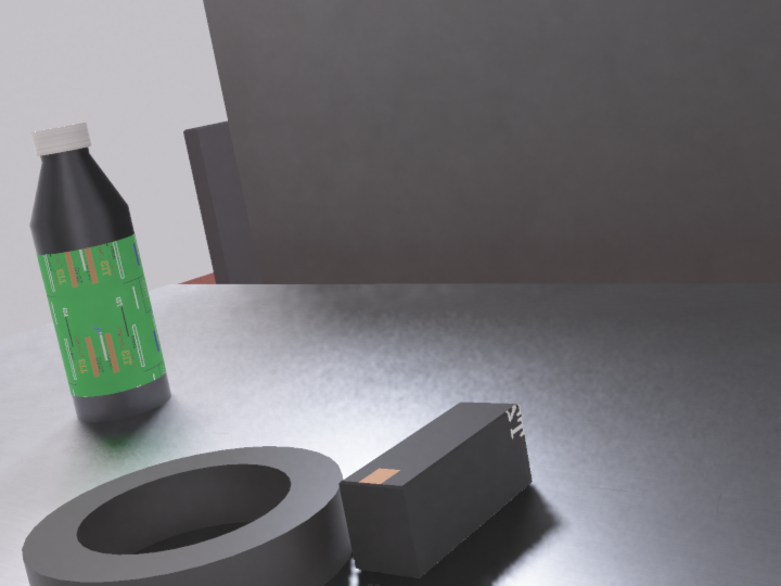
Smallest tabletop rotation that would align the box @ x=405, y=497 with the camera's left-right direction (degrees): 55
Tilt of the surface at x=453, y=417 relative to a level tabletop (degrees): 0
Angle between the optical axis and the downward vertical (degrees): 79
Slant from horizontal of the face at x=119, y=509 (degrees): 90
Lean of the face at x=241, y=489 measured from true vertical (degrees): 0
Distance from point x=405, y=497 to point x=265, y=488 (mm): 89
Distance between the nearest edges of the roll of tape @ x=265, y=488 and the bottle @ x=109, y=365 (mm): 176
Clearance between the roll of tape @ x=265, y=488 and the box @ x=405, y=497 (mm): 6
